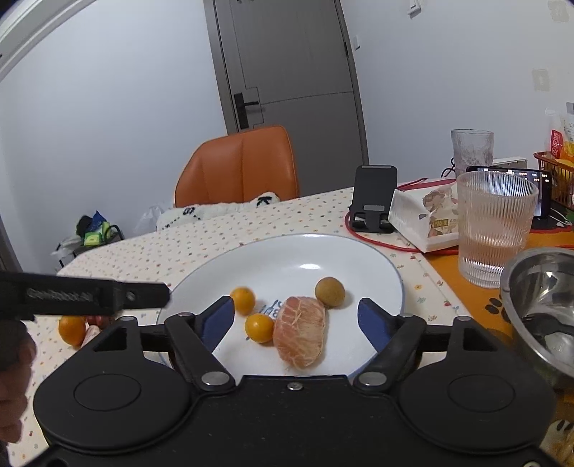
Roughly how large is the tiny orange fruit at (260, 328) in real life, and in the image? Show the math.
Real size: about 2.3 cm
Opposite edges: (244, 326), (273, 330)
Size in pixels = sqrt((273 - 244)^2 + (330 - 326)^2) = 29 px
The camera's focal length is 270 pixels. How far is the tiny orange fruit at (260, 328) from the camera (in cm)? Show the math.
Depth = focal length * real size / size in pixels = 270 * 2.3 / 29 = 21.4 cm
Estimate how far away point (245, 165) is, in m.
0.839
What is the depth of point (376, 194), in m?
0.376
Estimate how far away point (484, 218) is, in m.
0.199
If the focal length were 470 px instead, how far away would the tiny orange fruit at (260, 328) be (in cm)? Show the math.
Depth = focal length * real size / size in pixels = 470 * 2.3 / 29 = 37.3 cm
